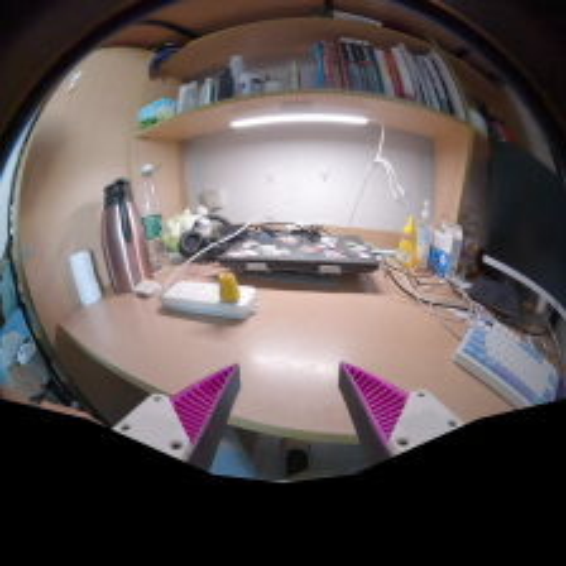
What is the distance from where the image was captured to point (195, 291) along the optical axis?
0.40 m

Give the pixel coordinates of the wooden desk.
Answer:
[317, 337]

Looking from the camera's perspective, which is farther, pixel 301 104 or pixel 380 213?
pixel 380 213

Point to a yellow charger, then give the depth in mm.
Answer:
[231, 286], 346 mm

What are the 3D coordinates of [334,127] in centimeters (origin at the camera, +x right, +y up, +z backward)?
(20.0, 60.3, -68.8)

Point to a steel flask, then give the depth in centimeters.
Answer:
(122,241), 41.4 centimeters

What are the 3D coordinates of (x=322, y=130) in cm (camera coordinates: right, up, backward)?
(15.1, 59.3, -70.3)

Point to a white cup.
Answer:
[84, 279]

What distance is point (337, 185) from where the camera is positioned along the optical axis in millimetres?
795

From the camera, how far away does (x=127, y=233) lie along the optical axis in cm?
38.7

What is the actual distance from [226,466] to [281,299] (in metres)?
0.51

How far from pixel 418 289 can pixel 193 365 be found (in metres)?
0.49

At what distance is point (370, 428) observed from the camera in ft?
0.26

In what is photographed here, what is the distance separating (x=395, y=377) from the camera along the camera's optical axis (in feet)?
0.78

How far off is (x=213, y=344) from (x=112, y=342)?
0.647 feet

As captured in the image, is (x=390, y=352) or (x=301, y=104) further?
(x=301, y=104)

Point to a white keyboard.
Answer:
(509, 362)

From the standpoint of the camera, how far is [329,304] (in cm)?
41.1

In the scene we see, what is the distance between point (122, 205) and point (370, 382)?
544 mm

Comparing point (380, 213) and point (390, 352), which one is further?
point (380, 213)

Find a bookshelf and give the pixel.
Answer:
(317, 77)

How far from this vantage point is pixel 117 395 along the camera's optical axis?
0.79 m

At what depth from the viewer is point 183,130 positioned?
1.808 feet
